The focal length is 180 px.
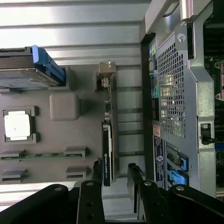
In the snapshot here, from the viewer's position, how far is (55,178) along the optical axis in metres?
0.33

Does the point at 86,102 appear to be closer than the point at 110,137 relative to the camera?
No

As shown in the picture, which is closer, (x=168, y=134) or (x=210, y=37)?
(x=168, y=134)

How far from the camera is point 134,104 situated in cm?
33.9

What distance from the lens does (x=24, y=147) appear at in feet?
1.06

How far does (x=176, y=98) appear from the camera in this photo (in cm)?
22.0

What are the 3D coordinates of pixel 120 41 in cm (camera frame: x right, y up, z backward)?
(1.6, 12.8, -33.4)

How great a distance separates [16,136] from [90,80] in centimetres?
16.1

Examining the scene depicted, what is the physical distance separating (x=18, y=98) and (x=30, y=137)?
2.86 inches

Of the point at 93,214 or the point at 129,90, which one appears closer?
the point at 93,214

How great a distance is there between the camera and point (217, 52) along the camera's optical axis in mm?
324

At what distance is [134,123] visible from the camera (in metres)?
0.34

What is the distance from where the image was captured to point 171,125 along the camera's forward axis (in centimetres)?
23.9

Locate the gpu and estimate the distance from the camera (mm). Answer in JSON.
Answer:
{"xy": [109, 135], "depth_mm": 255}

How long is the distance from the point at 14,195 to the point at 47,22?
1.062ft

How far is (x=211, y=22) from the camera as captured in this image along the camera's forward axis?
30.6 centimetres

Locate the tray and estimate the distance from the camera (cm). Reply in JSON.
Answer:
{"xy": [64, 107], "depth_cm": 18.7}

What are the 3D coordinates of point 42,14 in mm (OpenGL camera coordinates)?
(-125, 176, -327)

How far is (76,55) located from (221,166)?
1.085ft
